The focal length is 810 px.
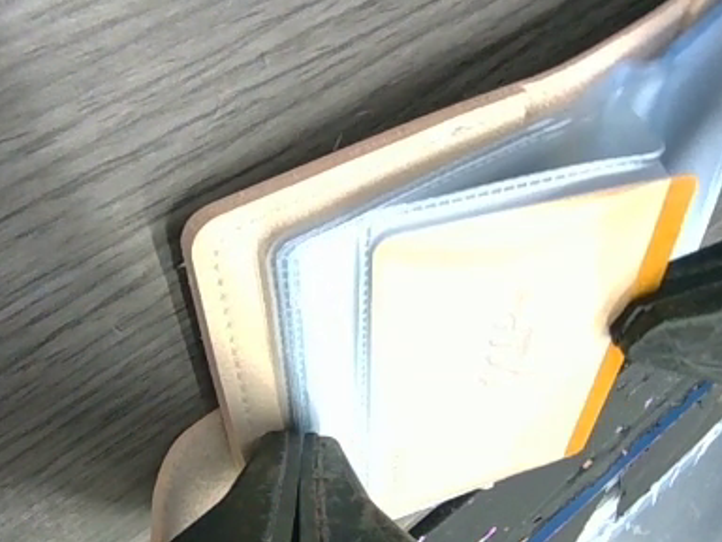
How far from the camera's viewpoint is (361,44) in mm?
120

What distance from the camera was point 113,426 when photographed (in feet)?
0.394

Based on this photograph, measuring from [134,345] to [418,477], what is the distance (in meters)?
0.075

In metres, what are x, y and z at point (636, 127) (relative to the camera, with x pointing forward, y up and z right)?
(0.156, 0.026, 0.050)

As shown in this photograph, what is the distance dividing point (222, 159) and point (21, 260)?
0.030 meters

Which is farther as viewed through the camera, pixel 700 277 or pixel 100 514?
pixel 700 277

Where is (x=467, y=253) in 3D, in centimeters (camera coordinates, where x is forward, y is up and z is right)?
(13.1, 0.3, 1.7)

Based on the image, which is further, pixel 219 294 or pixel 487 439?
pixel 487 439

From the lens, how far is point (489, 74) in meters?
0.143

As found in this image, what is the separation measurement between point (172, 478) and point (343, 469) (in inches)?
1.29

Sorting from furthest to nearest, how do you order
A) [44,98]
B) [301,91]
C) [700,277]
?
[700,277], [301,91], [44,98]

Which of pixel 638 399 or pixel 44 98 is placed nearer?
pixel 44 98

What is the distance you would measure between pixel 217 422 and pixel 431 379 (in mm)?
40

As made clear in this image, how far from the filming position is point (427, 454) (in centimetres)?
16.4

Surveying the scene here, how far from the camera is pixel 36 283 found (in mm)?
100

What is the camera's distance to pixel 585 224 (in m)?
0.138

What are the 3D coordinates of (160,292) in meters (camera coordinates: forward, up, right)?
(0.114, -0.003, -0.029)

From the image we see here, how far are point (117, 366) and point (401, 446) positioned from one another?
0.064 meters

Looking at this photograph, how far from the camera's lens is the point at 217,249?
112 mm

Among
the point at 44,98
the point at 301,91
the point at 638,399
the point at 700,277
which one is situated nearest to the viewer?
the point at 44,98

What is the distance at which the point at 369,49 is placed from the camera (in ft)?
0.398

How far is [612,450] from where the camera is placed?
0.297 m

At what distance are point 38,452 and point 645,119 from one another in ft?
0.409
